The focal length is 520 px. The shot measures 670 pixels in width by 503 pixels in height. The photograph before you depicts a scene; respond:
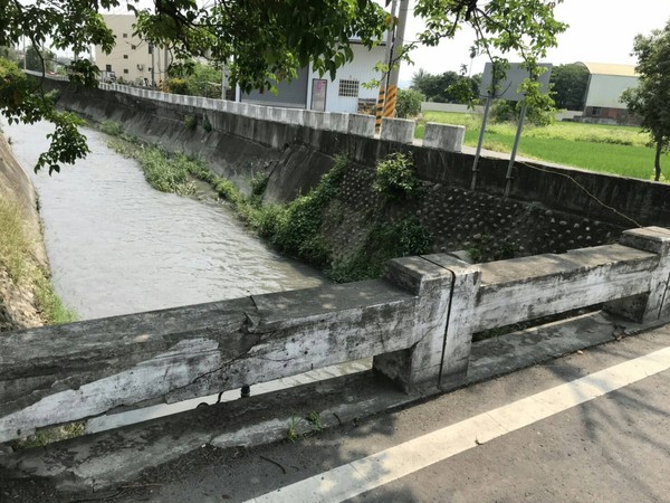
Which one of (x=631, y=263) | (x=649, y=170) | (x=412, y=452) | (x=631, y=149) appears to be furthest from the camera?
(x=631, y=149)

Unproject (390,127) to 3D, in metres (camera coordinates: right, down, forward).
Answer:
(1.13, -2.51, 10.59)

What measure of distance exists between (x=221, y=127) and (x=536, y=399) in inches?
776

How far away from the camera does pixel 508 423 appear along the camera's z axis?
286 cm

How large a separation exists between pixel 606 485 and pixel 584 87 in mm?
71456

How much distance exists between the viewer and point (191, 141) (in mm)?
23797

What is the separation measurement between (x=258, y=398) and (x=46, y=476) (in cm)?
106

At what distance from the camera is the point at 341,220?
1097 centimetres

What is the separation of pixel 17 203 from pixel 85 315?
4.54 metres

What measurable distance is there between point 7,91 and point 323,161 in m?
8.67

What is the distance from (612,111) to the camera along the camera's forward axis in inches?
2296

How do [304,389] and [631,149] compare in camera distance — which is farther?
[631,149]

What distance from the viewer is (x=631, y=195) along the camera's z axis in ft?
21.5

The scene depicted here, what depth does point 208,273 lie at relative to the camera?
10133 mm

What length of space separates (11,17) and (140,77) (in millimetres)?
62955

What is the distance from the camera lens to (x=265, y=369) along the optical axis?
2508mm

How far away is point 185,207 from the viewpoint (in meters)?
15.6

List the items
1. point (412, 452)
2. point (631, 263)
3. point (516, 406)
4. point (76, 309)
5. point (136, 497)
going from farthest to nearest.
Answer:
point (76, 309)
point (631, 263)
point (516, 406)
point (412, 452)
point (136, 497)

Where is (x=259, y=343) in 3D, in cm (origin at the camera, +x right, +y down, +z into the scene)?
(-36, 44, 246)

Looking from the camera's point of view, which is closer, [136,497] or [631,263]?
[136,497]

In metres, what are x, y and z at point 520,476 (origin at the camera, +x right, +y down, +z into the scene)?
(0.88, 1.07, 2.46)

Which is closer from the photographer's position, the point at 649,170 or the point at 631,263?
the point at 631,263

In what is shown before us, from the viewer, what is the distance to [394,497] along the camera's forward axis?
2.27m
